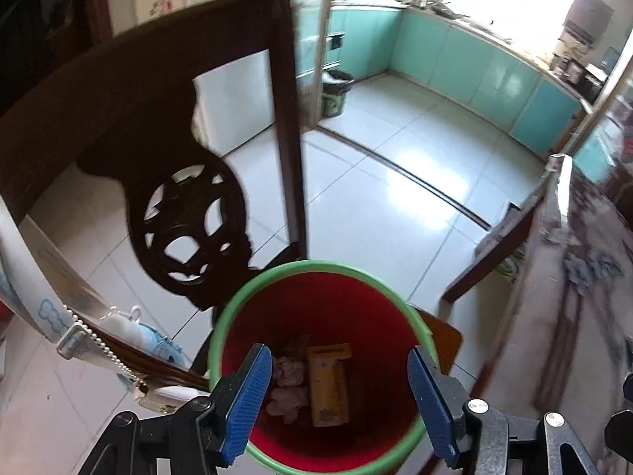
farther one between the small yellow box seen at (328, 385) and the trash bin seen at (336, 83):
The trash bin
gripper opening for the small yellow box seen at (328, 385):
6.1 centimeters
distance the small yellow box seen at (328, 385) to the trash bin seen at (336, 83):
162.5 centimeters
